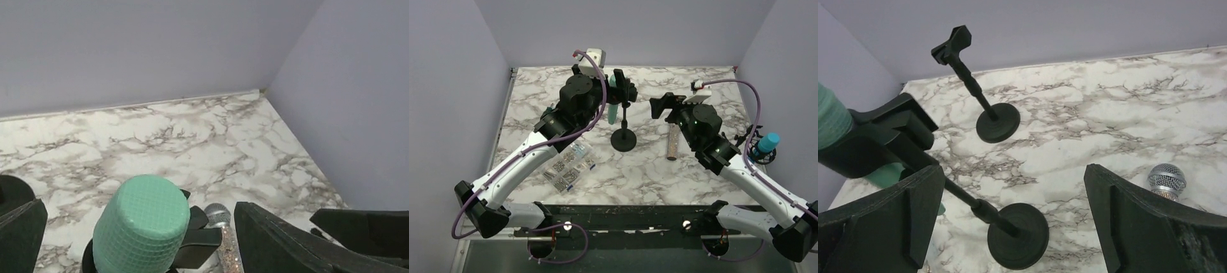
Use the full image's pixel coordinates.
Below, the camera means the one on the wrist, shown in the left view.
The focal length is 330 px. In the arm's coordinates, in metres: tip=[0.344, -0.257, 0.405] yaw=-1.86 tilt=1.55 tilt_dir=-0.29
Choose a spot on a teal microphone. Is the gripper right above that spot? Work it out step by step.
Teal microphone: at (137, 237)
Going straight down, the gripper lands at: (142, 211)
Gap right in the picture ~ -0.001 m
Gap up in the picture ~ -0.014 m
Picture right, in the arm's axes = (cos(yaw), sin(yaw)) = (cos(-1.86), sin(-1.86)) = (-0.285, -0.958)
Picture up, in the arm's axes = (-sin(yaw), cos(yaw)) = (0.958, -0.285)
Move = gap right * picture right + gap up * picture up = -0.001 * (-0.285, -0.958) + (-0.014) * (0.958, -0.285) = (-0.013, 0.005) m
Target = tip + move = (0.344, -0.257) + (-0.013, 0.005) = (0.331, -0.252) m
Distance to move = sqrt((-0.013)**2 + 0.005**2) = 0.014 m
Lined up (within 0.02 m)? 0.014 < 0.02, so yes
